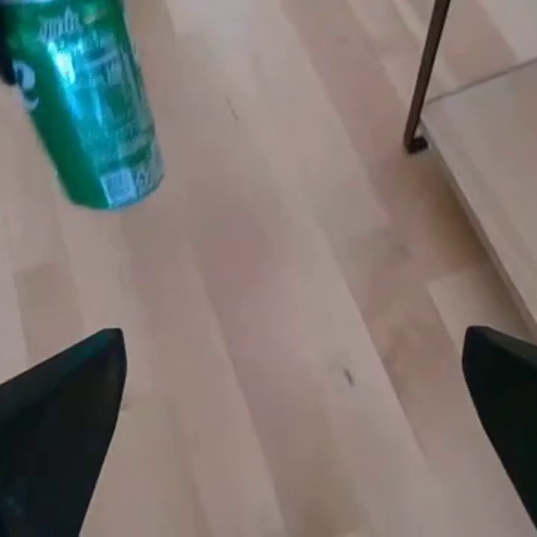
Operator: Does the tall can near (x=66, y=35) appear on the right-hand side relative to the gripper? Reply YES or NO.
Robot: NO
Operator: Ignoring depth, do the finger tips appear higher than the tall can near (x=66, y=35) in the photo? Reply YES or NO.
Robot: NO
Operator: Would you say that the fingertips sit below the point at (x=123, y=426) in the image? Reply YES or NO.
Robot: NO
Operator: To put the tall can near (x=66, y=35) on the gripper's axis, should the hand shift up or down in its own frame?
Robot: up
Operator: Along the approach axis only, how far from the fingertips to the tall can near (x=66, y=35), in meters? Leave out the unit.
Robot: 0.144
